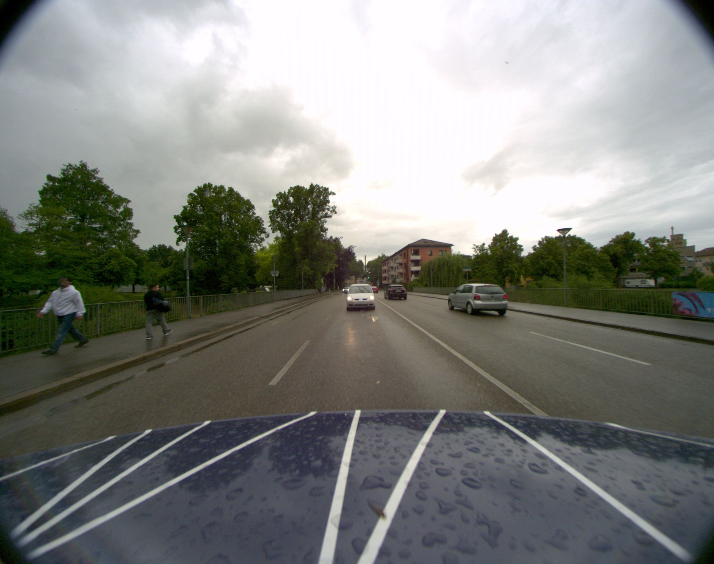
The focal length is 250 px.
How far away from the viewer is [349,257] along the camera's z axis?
74.2 metres

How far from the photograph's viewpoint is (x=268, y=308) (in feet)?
55.2

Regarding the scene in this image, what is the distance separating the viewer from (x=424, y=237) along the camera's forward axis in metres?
69.6

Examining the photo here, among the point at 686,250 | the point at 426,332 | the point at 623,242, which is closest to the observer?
the point at 426,332

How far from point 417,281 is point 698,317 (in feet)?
139

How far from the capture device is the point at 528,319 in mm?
10757

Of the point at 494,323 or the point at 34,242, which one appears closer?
the point at 494,323

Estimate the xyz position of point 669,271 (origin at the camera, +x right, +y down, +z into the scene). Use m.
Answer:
(70.37, -2.91, 56.67)

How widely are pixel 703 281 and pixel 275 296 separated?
7131cm

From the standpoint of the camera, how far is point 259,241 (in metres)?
45.8

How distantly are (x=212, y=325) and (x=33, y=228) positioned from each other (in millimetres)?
55181

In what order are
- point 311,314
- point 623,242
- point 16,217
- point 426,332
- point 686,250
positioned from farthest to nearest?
point 686,250 > point 623,242 > point 16,217 > point 311,314 > point 426,332

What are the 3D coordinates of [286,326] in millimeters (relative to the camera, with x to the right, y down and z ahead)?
(-2932, 1689, 10198)

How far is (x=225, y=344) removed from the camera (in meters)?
7.37

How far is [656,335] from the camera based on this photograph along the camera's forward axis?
7.01 metres

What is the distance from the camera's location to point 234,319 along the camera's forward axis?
11.8 metres

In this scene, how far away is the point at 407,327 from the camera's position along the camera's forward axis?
9.03m

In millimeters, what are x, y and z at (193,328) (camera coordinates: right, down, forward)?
(-6335, 1667, 9653)

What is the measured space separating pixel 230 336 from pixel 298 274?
122 ft

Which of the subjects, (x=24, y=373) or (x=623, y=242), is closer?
(x=24, y=373)

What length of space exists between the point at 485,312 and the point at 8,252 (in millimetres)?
63218

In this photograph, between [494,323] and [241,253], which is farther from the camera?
[241,253]

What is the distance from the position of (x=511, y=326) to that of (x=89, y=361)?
12.1 metres
